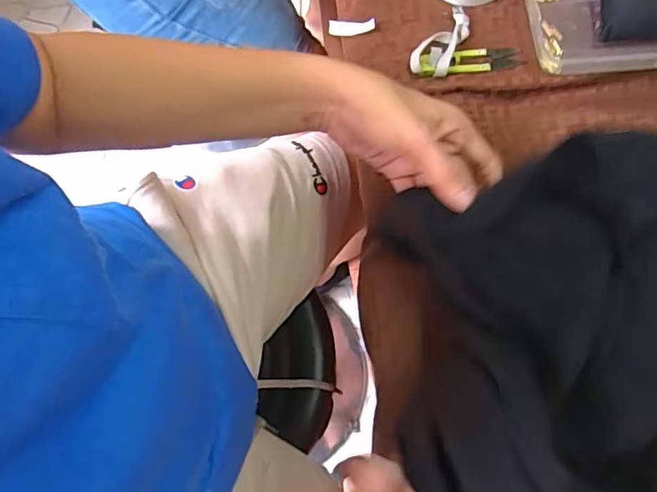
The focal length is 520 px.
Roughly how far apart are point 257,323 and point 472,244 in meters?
0.27

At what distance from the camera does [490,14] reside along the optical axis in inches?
18.31

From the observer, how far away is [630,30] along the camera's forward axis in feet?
1.44

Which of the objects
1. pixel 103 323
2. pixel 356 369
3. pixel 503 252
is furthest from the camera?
pixel 356 369

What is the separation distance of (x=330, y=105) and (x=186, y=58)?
0.10 metres

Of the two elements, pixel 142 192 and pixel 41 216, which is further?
pixel 142 192

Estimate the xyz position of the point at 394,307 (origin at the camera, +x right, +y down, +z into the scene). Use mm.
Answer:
(55, 51, 432)

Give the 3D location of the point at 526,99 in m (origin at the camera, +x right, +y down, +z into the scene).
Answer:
(0.182, -0.135, 0.454)

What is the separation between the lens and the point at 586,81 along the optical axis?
0.45 metres

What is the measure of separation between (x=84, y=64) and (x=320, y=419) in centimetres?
41.1

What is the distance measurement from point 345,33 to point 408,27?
0.06m

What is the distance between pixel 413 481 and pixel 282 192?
0.32 meters

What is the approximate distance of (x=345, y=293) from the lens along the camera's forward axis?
3.548 feet

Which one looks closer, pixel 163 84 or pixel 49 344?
pixel 49 344

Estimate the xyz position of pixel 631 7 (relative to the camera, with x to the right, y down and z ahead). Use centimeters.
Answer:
(27.5, -21.7, 43.3)

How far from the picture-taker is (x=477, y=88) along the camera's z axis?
0.45m

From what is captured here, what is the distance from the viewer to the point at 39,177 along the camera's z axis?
0.28 metres

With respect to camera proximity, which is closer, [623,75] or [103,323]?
[103,323]

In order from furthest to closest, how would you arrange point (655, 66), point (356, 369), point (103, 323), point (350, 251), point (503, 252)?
point (356, 369) > point (350, 251) > point (655, 66) > point (503, 252) > point (103, 323)

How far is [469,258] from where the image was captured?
339 millimetres

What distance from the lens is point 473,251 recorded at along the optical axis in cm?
33.8

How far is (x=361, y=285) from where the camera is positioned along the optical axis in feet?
1.46

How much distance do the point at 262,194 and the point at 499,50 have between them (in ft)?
0.89
